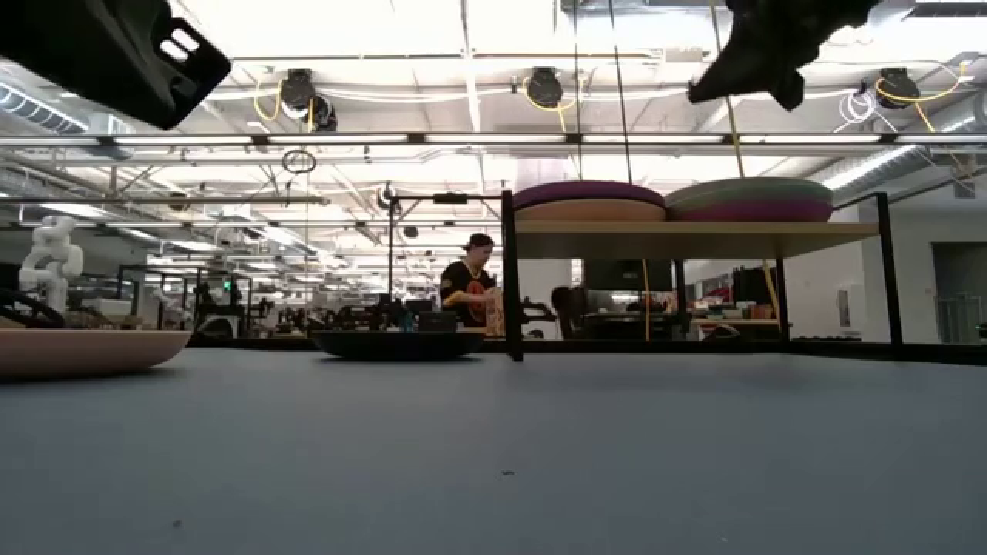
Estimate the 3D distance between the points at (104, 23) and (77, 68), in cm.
3.2
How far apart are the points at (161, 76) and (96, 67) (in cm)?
10.2
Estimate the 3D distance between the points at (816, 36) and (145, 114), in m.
0.494
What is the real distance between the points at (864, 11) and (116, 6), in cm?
52.0
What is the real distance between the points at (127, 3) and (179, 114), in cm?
8.2
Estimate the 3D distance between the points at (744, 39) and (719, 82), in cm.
4.0
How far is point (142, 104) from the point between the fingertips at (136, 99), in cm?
0.2
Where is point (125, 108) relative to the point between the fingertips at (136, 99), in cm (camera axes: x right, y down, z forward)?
-0.3, 0.4, -0.1
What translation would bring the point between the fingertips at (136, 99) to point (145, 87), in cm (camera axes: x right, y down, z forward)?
0.3, -0.5, 0.1
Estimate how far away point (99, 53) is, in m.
0.177
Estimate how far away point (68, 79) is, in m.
0.178
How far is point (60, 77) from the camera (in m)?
0.177
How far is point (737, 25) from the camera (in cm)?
43.8
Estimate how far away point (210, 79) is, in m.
0.283
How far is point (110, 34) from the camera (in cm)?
18.5
